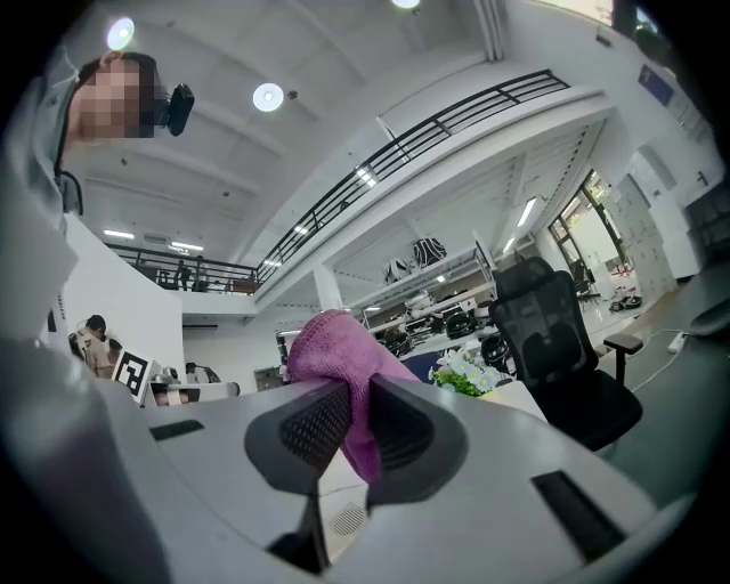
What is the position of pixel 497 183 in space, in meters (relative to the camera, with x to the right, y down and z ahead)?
(2.172, -1.714, 2.083)

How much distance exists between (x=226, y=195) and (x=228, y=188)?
248mm

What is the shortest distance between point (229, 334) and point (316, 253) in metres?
3.62

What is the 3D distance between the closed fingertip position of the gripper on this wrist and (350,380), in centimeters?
1.2

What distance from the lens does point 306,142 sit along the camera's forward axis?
331.7cm

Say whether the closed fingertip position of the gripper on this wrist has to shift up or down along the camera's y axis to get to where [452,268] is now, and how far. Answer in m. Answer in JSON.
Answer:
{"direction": "up", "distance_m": 0.331}

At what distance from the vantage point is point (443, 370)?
396 mm

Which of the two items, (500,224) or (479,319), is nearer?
(479,319)

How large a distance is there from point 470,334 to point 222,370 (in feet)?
17.06

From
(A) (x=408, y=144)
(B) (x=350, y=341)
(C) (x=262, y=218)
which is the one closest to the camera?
(B) (x=350, y=341)

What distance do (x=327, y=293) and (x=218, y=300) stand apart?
283.6 centimetres

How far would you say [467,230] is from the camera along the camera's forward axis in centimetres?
332.2

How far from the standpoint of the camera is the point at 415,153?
2.13m

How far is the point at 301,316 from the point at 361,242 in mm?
3958

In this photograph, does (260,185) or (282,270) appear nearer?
(282,270)

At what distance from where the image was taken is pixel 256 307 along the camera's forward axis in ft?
12.69

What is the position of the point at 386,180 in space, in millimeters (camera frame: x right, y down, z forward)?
(291, -1367, 1944)

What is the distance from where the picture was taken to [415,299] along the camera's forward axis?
1895 mm

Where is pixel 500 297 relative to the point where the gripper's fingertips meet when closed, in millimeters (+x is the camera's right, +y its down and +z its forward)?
(796, -8, 729)

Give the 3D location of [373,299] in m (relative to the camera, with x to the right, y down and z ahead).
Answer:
(0.146, 0.140, 2.374)

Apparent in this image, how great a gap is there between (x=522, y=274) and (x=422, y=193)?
1452mm

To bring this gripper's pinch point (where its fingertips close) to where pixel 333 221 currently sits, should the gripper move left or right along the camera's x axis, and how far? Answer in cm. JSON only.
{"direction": "left", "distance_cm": 42.1}

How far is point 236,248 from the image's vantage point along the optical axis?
17.789 ft

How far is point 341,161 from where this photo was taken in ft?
13.93

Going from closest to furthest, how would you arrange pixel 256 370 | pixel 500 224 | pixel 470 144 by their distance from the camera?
pixel 470 144 < pixel 500 224 < pixel 256 370

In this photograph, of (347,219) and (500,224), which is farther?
(500,224)

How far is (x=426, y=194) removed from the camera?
177.6 cm
